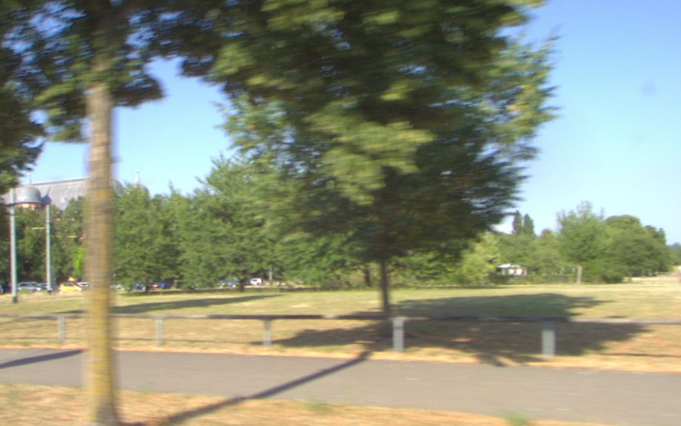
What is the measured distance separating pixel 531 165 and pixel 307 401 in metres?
8.29

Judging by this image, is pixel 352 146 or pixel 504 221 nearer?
pixel 352 146

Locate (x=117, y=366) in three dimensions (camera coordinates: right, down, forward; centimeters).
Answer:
(-196, 129, 579)

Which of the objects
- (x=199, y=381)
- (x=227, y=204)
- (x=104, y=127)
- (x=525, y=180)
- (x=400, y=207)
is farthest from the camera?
(x=227, y=204)

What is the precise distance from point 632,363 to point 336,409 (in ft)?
17.3

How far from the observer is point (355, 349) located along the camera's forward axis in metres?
12.6

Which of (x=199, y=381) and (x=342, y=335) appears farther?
(x=342, y=335)

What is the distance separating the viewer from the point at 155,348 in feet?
41.6

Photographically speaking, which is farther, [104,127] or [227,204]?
[227,204]

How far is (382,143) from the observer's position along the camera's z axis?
6454mm

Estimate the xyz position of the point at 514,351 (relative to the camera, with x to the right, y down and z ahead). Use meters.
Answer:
(2.94, 2.31, 12.43)

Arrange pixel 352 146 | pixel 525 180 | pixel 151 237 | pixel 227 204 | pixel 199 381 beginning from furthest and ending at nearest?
pixel 151 237 → pixel 227 204 → pixel 525 180 → pixel 199 381 → pixel 352 146

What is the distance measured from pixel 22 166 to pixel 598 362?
49.2 feet

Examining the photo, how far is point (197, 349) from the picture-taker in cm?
1243

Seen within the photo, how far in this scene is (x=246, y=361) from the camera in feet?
36.8

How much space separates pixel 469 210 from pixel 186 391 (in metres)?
6.33

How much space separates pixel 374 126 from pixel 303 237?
22.3 feet

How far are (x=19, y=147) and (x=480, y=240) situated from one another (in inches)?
379

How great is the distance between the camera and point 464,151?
1295 centimetres

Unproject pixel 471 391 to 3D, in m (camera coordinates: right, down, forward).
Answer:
(1.59, 2.11, 8.71)

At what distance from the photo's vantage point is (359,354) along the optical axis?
11.6 m

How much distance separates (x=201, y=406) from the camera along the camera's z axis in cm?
747

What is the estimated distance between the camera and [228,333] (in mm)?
15483
